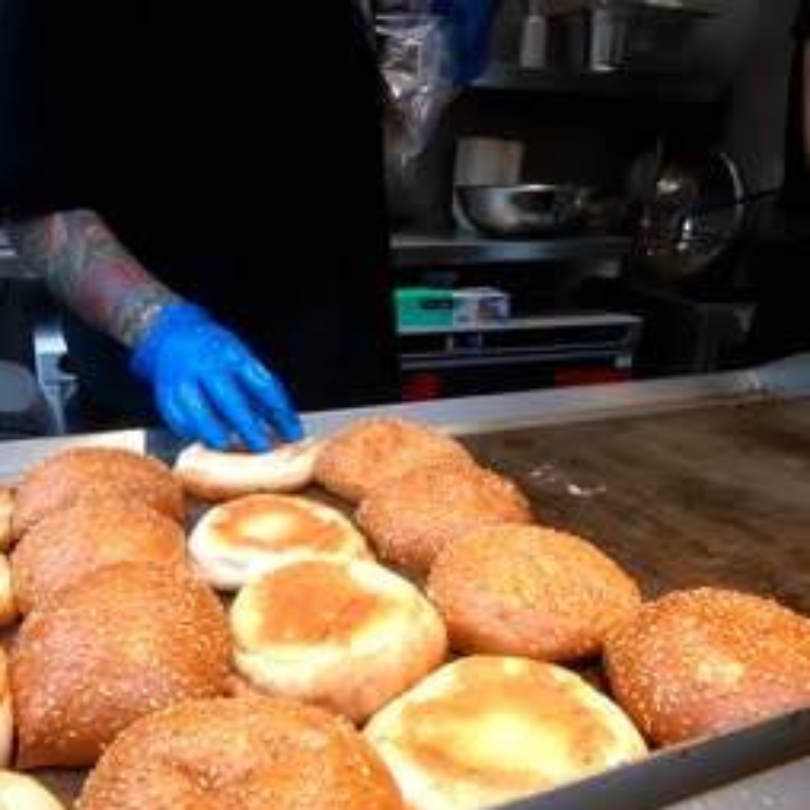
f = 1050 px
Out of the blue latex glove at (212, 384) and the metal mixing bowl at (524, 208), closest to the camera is the blue latex glove.
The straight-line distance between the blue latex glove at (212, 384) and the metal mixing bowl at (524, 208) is 4.3 feet.
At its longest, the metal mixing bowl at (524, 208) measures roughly 0.9 feet.
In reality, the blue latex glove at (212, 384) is 0.3 feet wide.
